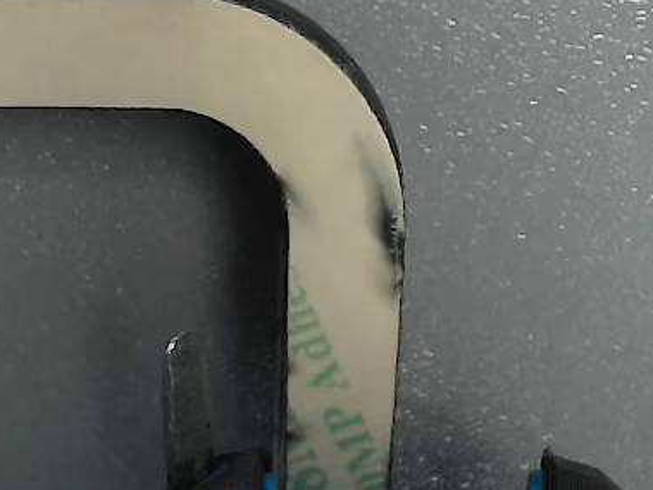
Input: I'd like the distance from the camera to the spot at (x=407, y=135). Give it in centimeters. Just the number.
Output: 13.6
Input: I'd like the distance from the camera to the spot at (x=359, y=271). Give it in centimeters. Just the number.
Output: 11.7
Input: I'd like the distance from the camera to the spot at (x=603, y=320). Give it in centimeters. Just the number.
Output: 14.3
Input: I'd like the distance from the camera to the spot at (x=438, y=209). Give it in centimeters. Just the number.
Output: 13.9
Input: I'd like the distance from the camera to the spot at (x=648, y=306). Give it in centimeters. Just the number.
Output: 14.2
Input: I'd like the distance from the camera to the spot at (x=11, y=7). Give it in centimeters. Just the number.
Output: 10.9
